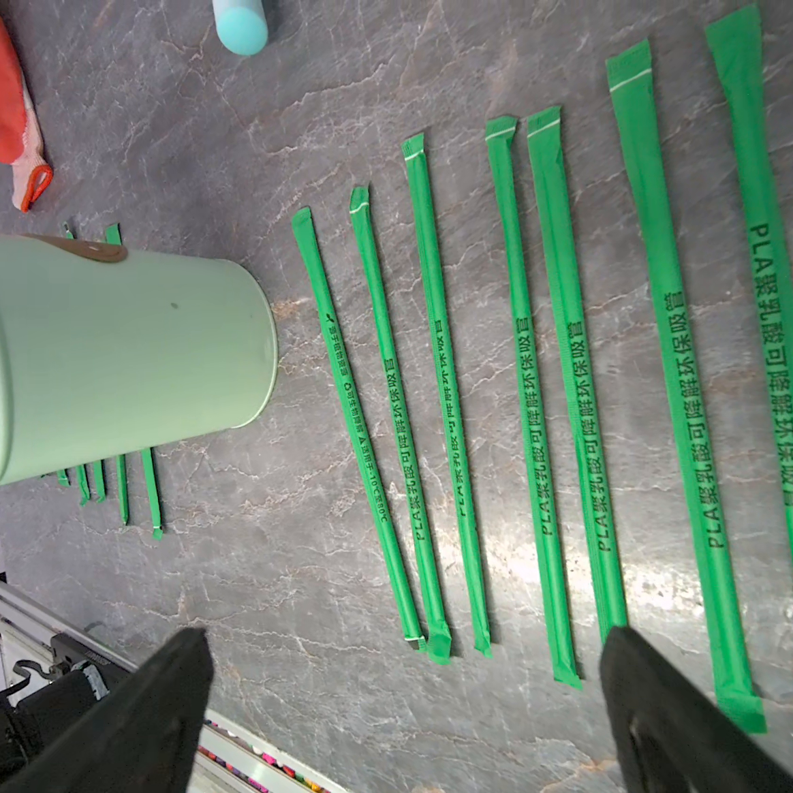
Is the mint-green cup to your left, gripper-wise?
yes
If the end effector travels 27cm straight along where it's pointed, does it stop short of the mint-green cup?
no
